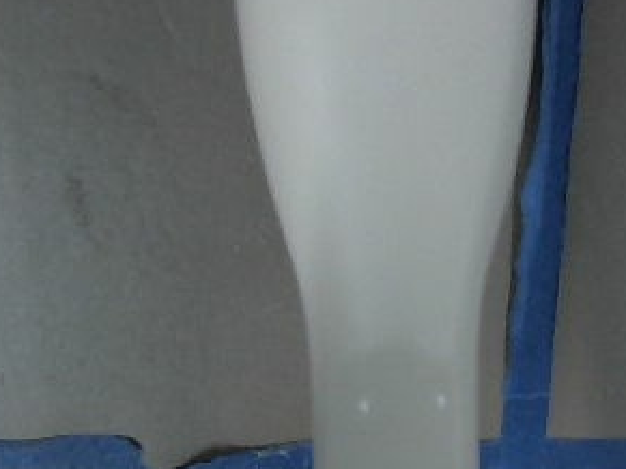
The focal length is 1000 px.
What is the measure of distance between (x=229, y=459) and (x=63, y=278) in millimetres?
54

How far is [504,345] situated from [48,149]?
0.100 m

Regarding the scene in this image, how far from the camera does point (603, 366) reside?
0.209 m

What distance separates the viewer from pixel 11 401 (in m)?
0.215

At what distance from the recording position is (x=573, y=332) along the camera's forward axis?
0.206 meters

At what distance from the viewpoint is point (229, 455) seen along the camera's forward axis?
0.715ft

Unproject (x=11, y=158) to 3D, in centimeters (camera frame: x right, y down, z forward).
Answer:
(-5.9, -1.5, 19.8)

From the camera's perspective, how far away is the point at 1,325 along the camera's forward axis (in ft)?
0.687

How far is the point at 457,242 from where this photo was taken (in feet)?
0.471

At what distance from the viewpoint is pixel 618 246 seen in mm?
200

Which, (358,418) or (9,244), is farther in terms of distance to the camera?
(9,244)

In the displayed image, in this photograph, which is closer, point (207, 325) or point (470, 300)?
point (470, 300)

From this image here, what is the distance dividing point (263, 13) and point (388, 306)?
0.045m

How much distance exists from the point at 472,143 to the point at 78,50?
3.34 inches

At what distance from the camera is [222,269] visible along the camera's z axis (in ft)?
0.669

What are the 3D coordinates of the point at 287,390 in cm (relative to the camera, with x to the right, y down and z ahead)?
(-0.6, 3.3, 21.3)

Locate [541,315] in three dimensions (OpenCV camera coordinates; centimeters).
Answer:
(4.7, 1.7, 20.5)

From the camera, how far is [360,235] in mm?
141

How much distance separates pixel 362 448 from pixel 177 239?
7.4 centimetres

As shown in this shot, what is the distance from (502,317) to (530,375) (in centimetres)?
1.5

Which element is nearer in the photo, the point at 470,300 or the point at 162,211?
the point at 470,300
